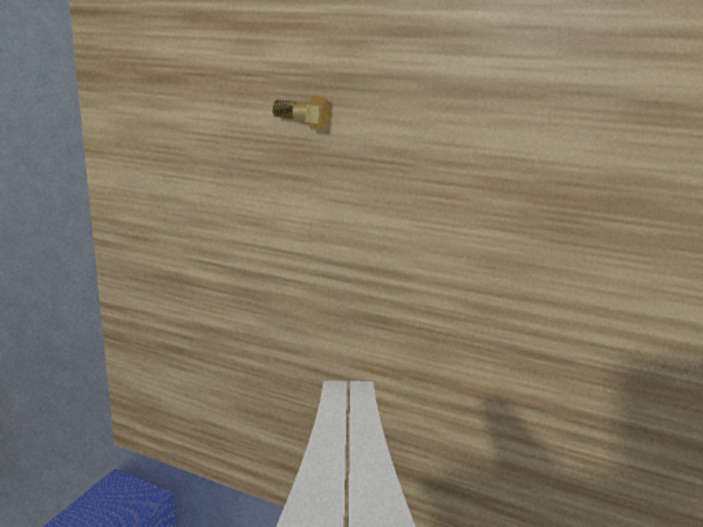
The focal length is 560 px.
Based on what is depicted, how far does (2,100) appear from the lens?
164.4 cm

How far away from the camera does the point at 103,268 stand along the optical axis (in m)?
0.413

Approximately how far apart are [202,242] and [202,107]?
0.087 m

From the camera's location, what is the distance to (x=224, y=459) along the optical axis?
42.2cm

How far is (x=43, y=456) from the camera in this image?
2.089 m

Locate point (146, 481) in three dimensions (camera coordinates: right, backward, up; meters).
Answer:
(-0.697, -1.895, -0.739)

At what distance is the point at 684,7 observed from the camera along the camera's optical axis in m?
0.235

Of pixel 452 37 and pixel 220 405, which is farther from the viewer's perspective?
pixel 220 405

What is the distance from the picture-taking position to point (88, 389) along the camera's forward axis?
187.3cm

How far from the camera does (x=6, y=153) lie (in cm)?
170.0

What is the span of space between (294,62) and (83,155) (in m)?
1.481

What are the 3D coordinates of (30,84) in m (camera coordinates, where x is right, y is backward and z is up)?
(-0.909, -1.582, 0.508)

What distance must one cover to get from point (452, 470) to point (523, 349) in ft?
0.315

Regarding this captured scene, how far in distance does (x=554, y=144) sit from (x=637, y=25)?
0.060 metres

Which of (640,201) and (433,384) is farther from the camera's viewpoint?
(433,384)

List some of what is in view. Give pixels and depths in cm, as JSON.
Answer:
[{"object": "bolt", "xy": [302, 111], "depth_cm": 30.2}]

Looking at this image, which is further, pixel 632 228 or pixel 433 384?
pixel 433 384

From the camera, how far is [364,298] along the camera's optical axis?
1.100 ft
